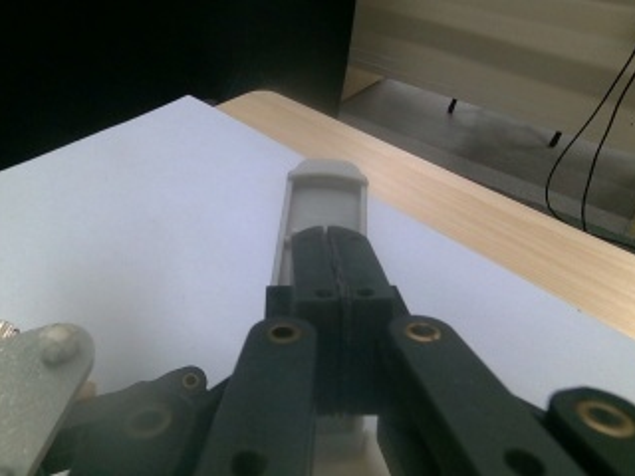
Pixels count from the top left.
Question: What distance is the spot at (x=489, y=143) from the camera at? Answer in inches. Just the number.
Answer: 66.4

Question: How far off is the spot at (x=530, y=171) from whoever took this picture? Answer in inches. Just the number.
Answer: 61.2

Question: Tell me the distance from the viewpoint to the spot at (x=133, y=441). Answer in inches. Just the number.
Answer: 2.0

Question: What's the camera's distance to the spot at (x=302, y=363)? Answer in inches. Just the number.
Answer: 2.5

Question: Tell me: the spot at (x=514, y=413) or the spot at (x=548, y=86), which is nearer the camera?
Answer: spot at (x=514, y=413)

Question: Can you measure the spot at (x=489, y=143) to the spot at (x=201, y=141)? Answer in inches. Just the number.
Answer: 60.3

